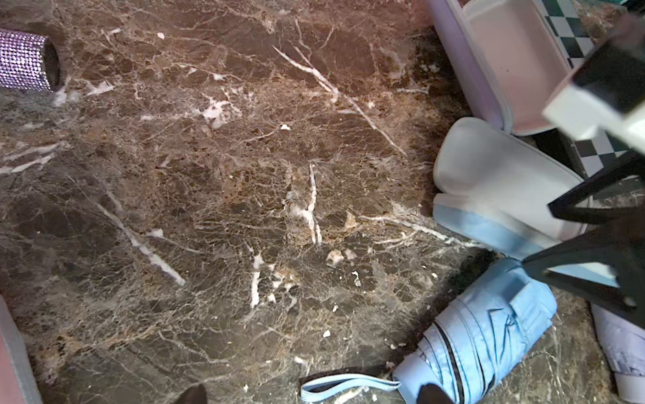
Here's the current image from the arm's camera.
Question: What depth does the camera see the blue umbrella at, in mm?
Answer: 260

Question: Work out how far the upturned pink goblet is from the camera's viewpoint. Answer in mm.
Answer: Upturned pink goblet not visible.

